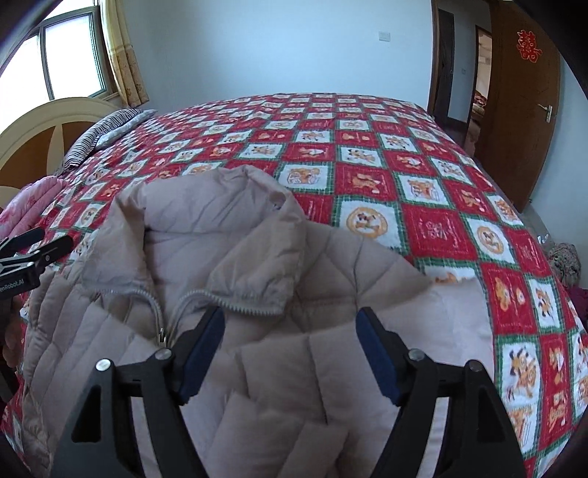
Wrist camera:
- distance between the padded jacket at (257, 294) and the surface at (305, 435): 10.7 cm
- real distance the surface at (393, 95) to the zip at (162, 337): 217.0 cm
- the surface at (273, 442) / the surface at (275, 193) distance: 20.8 cm
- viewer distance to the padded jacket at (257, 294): 16.7 cm
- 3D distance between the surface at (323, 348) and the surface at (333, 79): 203.8 cm
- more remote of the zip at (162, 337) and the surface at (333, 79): the surface at (333, 79)
